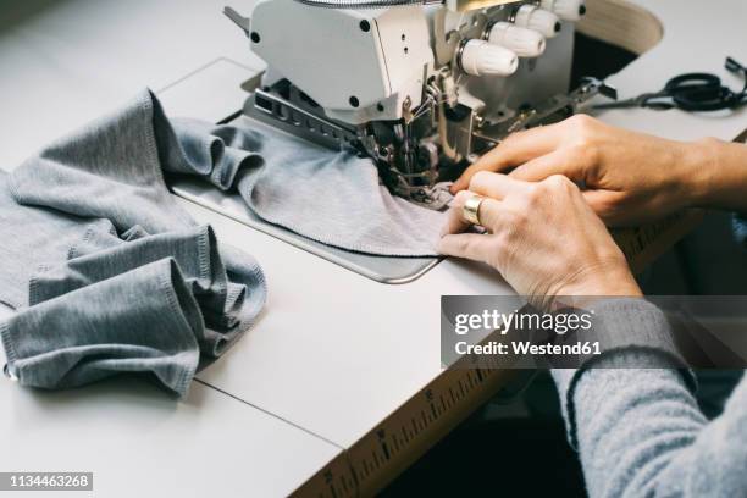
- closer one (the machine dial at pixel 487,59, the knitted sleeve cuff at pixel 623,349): The knitted sleeve cuff
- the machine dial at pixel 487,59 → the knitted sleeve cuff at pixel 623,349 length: 10.8 inches
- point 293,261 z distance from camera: 46.9 inches
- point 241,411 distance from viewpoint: 42.4 inches
